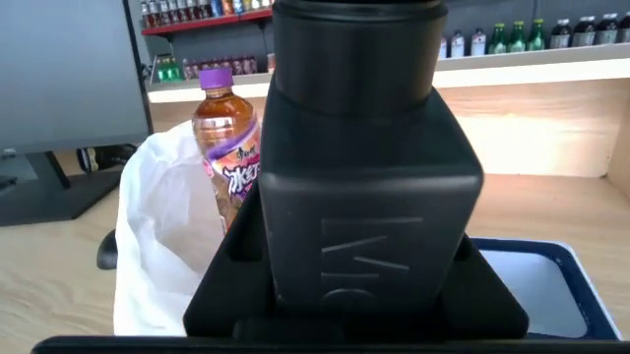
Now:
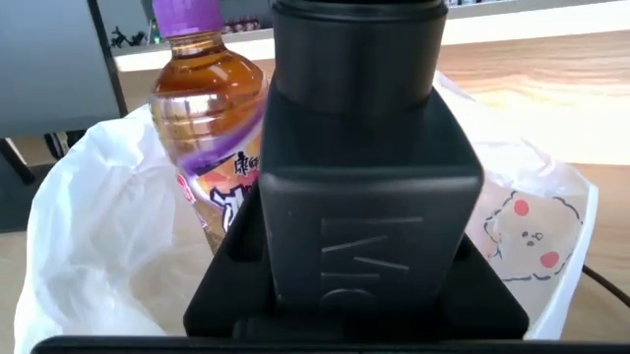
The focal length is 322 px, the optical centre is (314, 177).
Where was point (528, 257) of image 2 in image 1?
hidden
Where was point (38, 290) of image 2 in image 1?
[126, 220]
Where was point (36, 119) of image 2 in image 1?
[84, 136]
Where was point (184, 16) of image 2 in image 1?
[214, 79]
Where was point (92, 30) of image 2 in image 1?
[133, 74]
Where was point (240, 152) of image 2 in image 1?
[239, 147]
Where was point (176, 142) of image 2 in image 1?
[205, 141]
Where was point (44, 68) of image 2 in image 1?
[95, 99]
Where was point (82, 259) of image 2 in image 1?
[144, 210]
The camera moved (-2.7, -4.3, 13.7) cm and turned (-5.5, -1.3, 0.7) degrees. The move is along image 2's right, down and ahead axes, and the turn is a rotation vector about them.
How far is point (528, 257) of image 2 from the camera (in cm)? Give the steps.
In image 1: hidden, so can't triangulate
Depth ≈ 18.7 cm
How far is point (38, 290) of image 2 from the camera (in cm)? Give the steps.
In image 1: (126, 220)
Lens distortion: small
With the camera's turn undone = (126, 220) rotated by (5.5, 1.3, -0.7) degrees = (138, 191)
Shift in x = 138 − 38 = 100 px
Pixels from centre = 138 − 314 = -176 px
Depth = (focal length × move right − pixels from centre × move ahead) ÷ shift = (322 × (-2.7) − (-176) × 13.7) ÷ 100 = (-869.4 − (-2411.2)) ÷ 100 = 1541.8 ÷ 100 = 15.4 cm
